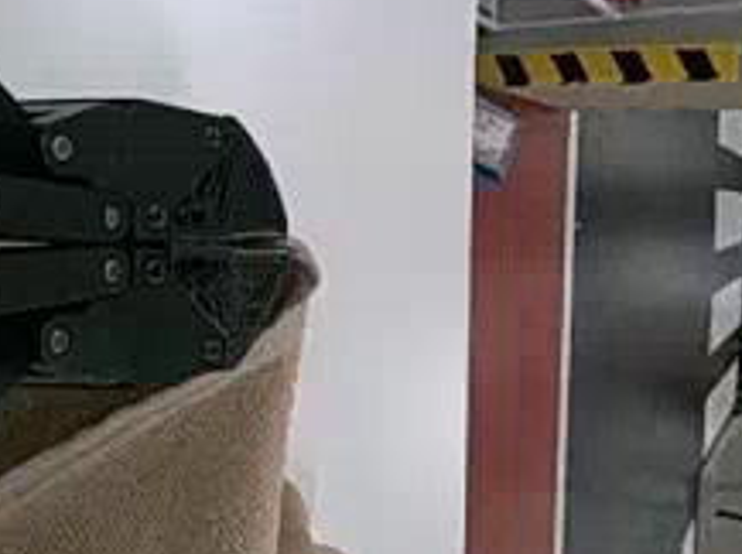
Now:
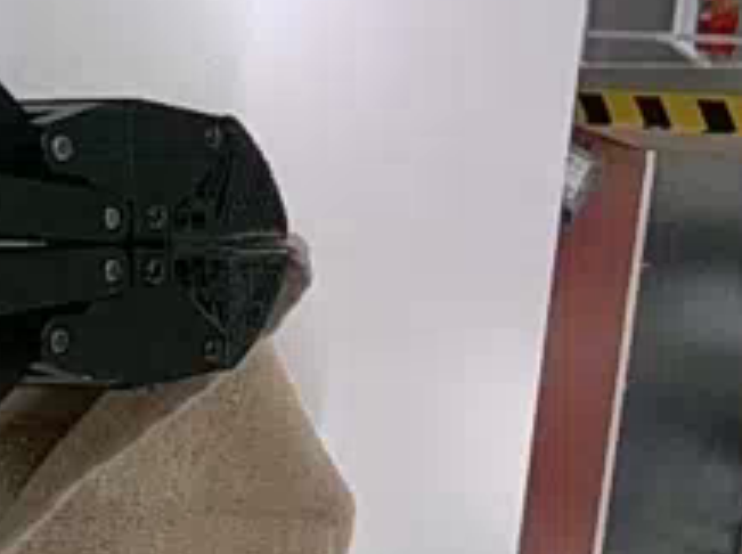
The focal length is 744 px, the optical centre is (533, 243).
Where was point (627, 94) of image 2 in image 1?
[542, 52]
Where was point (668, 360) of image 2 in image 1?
[610, 318]
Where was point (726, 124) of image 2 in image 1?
[642, 73]
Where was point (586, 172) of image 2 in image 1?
[510, 133]
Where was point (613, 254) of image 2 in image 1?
[546, 217]
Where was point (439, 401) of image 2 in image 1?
[368, 308]
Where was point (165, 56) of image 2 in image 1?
out of view
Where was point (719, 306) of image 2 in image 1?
[655, 261]
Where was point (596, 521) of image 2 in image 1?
[555, 480]
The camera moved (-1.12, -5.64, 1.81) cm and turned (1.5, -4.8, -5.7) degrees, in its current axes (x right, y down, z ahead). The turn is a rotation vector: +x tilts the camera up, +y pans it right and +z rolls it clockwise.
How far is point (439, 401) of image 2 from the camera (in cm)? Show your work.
In image 1: (368, 308)
Lens distortion: small
Corrected for the turn = (368, 308) rotated by (-1.5, 4.8, 5.7) degrees = (425, 313)
Disparity in y = 313 - 401 = -88 px
Pixels from centre = 313 - 243 = 70 px
Depth = (focal length * move down - pixels from centre * move ahead) / disparity = (744 * (-5.64) - 70 * 1.81) / (-88) = (-4196.16 - 126.7) / (-88) = -4322.86 / (-88) = 49.1 cm
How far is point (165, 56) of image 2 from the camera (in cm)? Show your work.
In image 1: out of view, so can't triangulate
Depth by eye ≈ 29.0 cm
